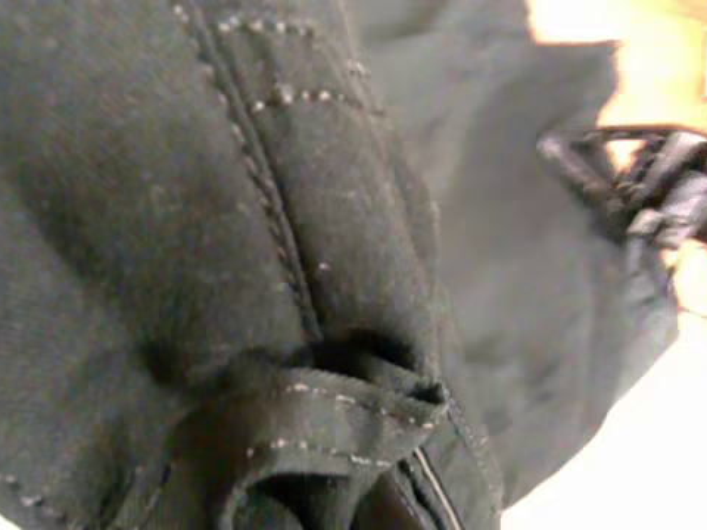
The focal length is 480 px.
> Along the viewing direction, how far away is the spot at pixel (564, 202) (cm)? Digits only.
35.6
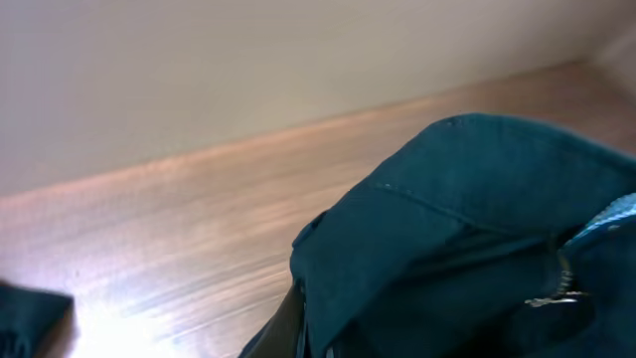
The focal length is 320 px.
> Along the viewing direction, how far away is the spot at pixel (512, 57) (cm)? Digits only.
61.0
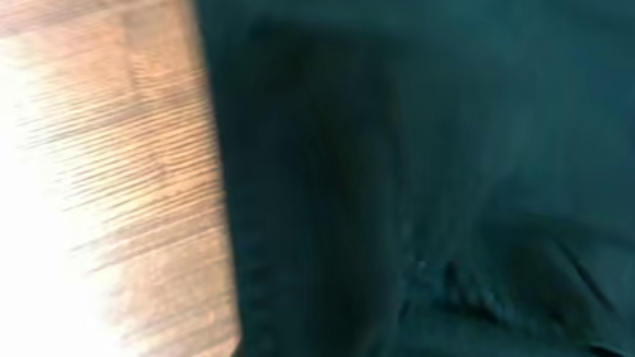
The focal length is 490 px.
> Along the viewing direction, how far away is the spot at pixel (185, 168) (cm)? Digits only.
24.9
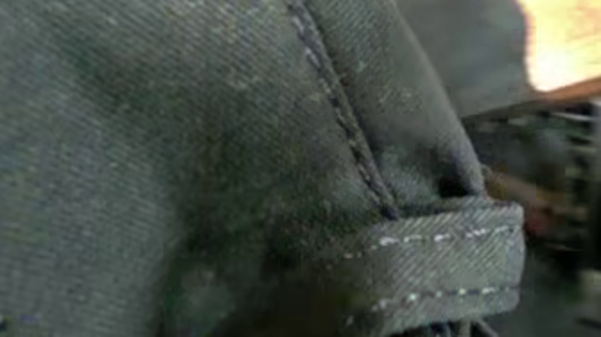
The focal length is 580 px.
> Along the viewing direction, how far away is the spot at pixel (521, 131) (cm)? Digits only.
19.3
